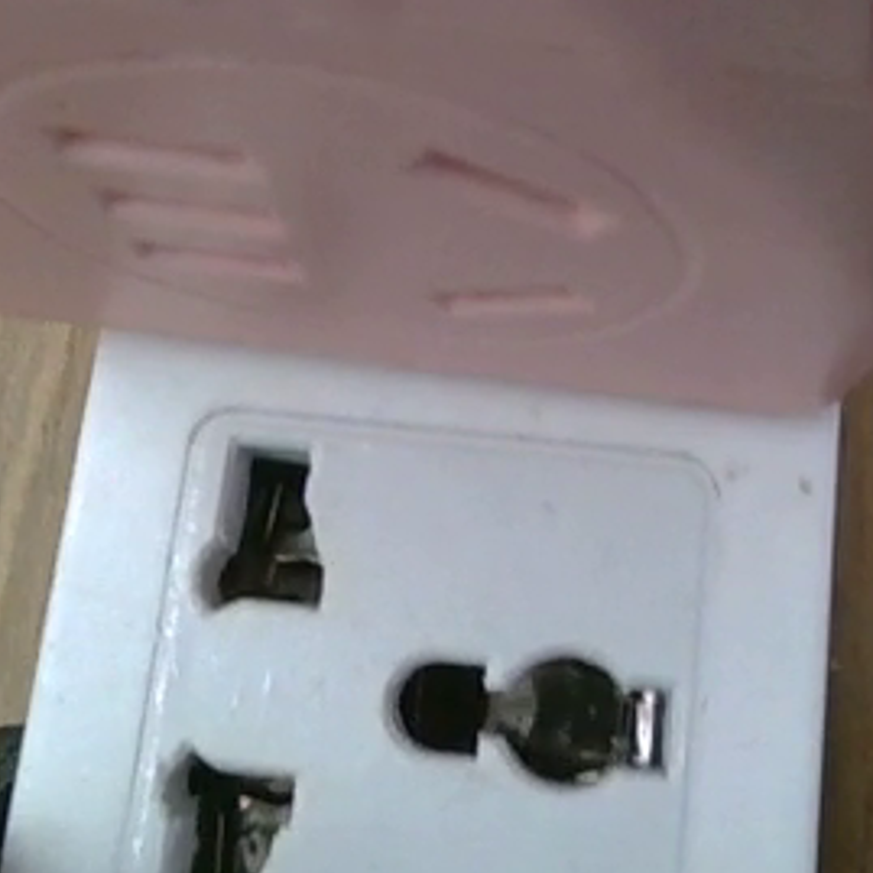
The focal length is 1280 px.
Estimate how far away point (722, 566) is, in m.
0.08
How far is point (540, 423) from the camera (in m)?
0.08
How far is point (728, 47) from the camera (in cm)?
4.3
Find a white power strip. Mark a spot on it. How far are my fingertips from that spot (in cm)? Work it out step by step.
Where the fingertips would meet: pixel (518, 795), depth ≈ 9.6 cm
White power strip: pixel (417, 809), depth ≈ 7.6 cm
Forward = object depth − fingertip depth = 7.6 − 9.6 = -2.0 cm
Right of the fingertips ≈ -0.6 cm
Down from the fingertips ≈ -0.6 cm
Straight-line distance = √(forward² + right² + down²) = √((-2.0)² + (-0.6)² + (-0.6)²) = 2.2 cm
